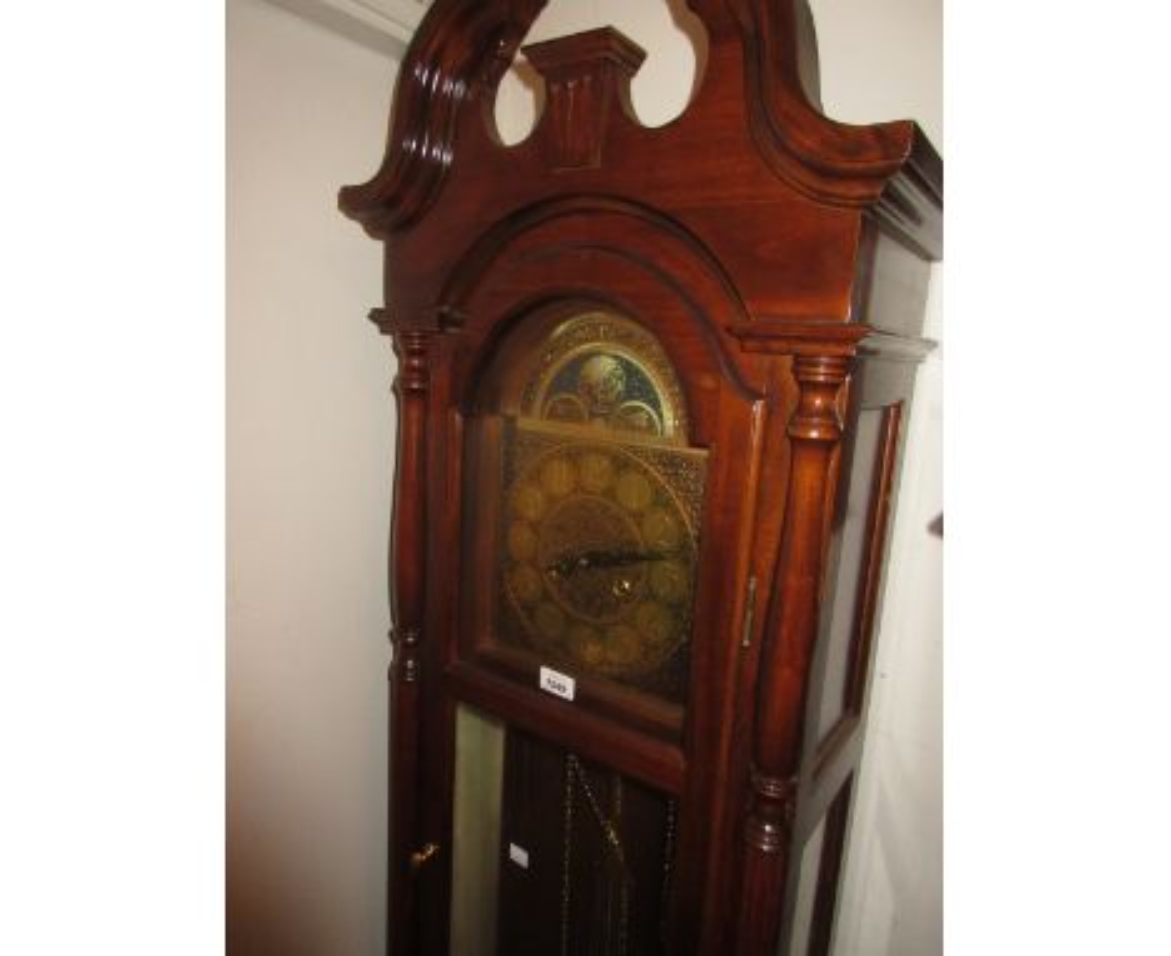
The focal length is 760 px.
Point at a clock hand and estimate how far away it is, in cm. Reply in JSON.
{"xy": [599, 561], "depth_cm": 81.0}
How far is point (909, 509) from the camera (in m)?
0.907
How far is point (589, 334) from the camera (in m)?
0.779
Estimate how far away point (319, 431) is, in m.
1.008
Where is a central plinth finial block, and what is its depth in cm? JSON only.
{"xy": [584, 91], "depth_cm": 71.4}
